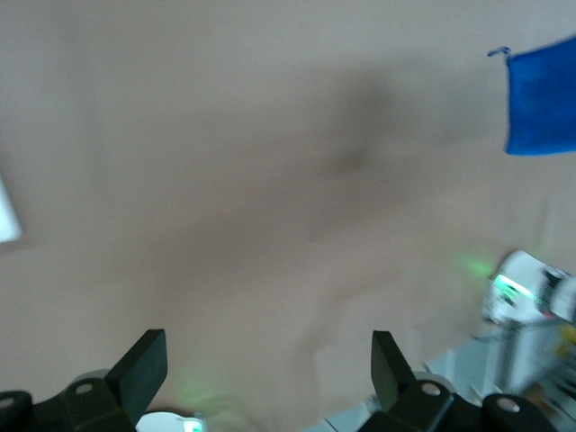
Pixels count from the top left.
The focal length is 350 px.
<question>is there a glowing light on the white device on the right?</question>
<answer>yes, there is</answer>
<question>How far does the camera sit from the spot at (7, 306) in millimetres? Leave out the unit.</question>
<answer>484</answer>
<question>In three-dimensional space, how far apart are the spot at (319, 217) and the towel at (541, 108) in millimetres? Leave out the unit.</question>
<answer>383</answer>
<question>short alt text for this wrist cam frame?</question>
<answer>Black gripper jaws and a blue cloth item</answer>
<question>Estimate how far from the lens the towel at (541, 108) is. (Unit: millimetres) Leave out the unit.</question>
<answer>475</answer>
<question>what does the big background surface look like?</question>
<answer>plain beige with blurry dark smudges</answer>
